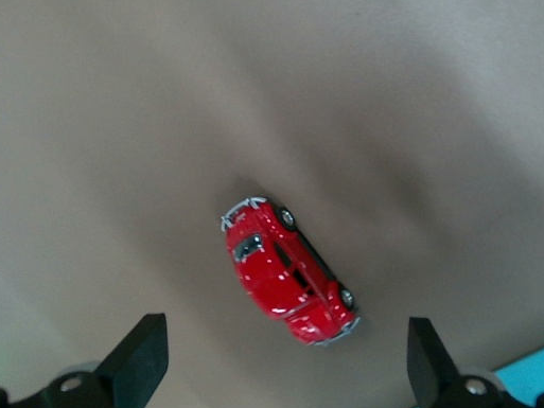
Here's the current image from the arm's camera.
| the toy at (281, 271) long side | 0.111 m |
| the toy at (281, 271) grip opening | 0.050 m |
